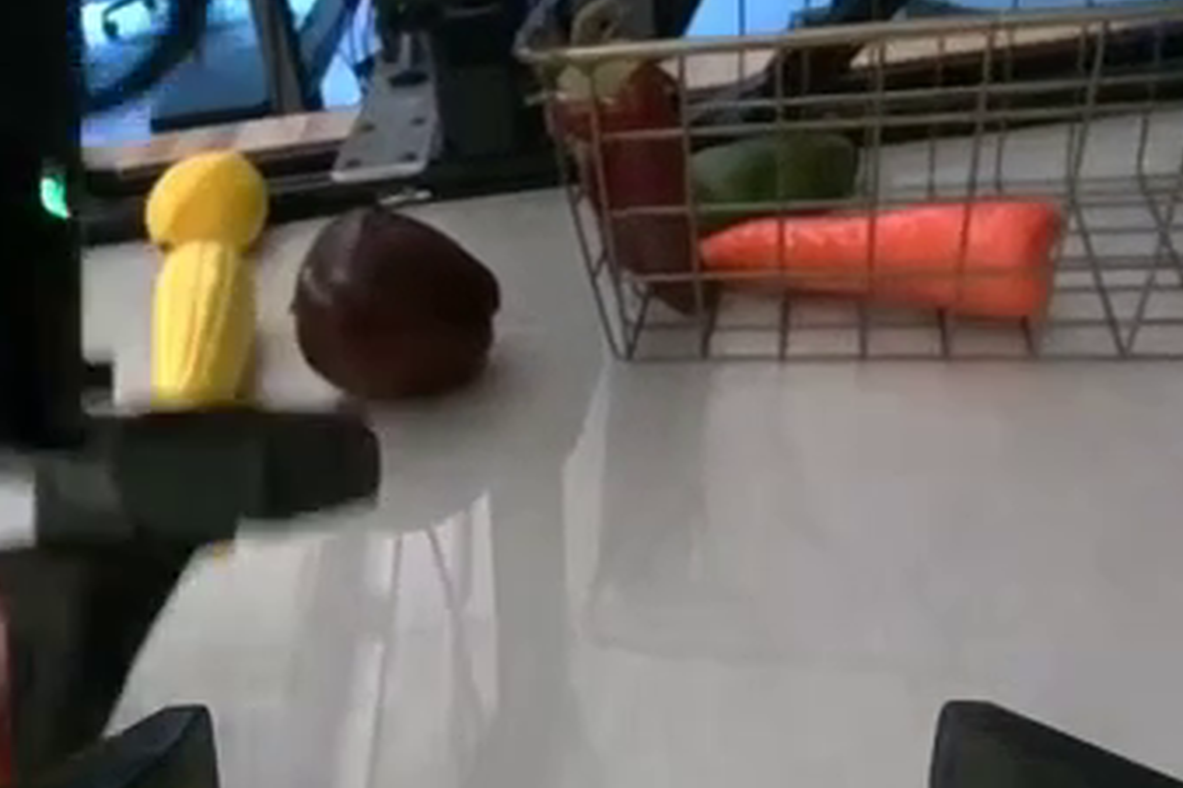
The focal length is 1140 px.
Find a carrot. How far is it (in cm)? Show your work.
Location: (953, 257)
Edge pixels: (705, 259), (1051, 259)
Apparent size = 1051 − 705 = 346 px
Real size ≈ 11.8 cm
Depth = focal length × real size / apparent size = 1140 × 11.8 / 346 = 38.9 cm
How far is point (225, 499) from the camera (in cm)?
20.2
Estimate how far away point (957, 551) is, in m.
0.33
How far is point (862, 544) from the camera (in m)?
0.33
